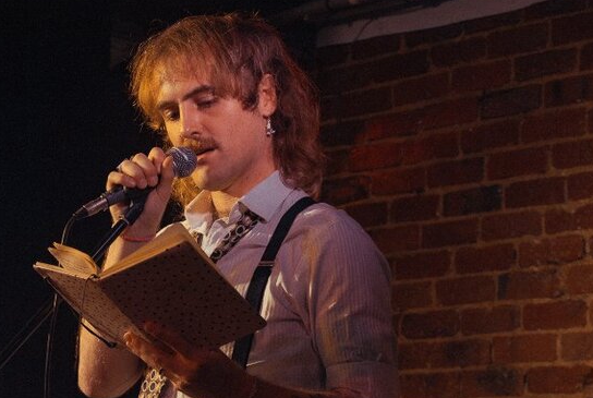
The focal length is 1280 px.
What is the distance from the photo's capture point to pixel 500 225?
3988mm

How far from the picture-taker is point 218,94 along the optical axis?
237 cm

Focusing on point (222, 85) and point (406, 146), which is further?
point (406, 146)

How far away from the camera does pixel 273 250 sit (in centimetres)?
219

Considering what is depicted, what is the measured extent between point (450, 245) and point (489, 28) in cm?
71

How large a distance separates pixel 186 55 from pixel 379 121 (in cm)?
205

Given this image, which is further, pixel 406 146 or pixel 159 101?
pixel 406 146

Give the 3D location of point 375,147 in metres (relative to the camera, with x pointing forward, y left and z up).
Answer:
(4.40, -0.27, 0.18)

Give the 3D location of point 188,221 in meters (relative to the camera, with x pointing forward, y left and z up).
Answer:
(2.44, 0.21, -0.04)

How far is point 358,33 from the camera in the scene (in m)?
4.52

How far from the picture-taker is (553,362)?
3.78m

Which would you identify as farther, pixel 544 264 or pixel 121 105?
pixel 121 105

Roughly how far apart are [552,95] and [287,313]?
6.69 ft

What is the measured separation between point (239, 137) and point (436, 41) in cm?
205

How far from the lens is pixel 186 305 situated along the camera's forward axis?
1851 millimetres

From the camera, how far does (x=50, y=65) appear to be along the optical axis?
180 inches

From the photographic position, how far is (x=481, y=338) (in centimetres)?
399

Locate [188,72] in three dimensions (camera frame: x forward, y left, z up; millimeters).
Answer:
(2390, 203, 237)

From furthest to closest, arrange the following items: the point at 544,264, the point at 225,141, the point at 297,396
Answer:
the point at 544,264 > the point at 225,141 > the point at 297,396

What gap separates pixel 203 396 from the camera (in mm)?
1889

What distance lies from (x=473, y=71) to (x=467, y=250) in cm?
58

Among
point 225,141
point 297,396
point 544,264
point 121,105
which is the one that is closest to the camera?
point 297,396
